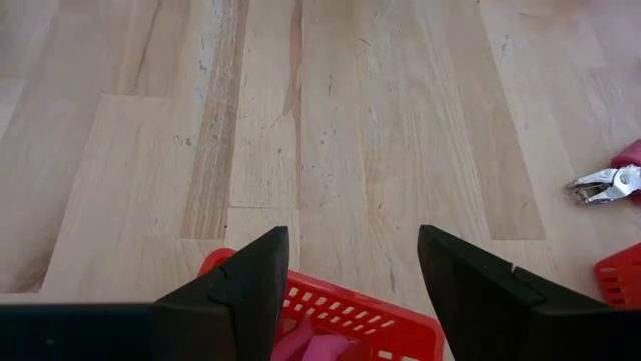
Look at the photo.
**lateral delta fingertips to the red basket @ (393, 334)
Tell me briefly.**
From here, 25 mm to the right.

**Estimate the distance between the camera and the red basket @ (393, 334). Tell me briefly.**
Roughly 161 mm.

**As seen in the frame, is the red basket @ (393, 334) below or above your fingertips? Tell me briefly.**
The red basket @ (393, 334) appears below the fingertips in the frame.

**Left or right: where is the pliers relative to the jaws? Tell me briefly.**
Right, I think.

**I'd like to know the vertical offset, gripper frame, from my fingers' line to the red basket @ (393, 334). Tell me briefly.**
Just 72 mm down.

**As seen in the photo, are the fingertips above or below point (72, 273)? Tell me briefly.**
The fingertips appear above point (72, 273) in the photo.

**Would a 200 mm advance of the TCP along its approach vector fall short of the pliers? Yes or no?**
no

